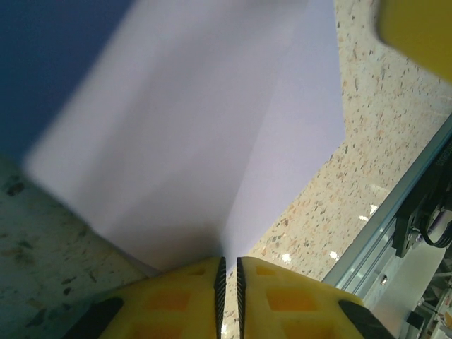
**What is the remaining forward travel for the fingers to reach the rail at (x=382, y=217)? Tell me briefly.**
Around 107 millimeters to go.

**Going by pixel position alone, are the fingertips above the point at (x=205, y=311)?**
Yes.

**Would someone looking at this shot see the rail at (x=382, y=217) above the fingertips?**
Yes.

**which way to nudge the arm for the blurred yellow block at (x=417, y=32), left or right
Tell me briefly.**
Pretty sure it's right.

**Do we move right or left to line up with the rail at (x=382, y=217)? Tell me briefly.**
Right, judging by the image.

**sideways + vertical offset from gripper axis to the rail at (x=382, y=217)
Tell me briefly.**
Go 119 millimeters to the right and 57 millimeters down.

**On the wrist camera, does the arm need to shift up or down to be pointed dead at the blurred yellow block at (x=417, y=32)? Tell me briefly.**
The gripper should go up.

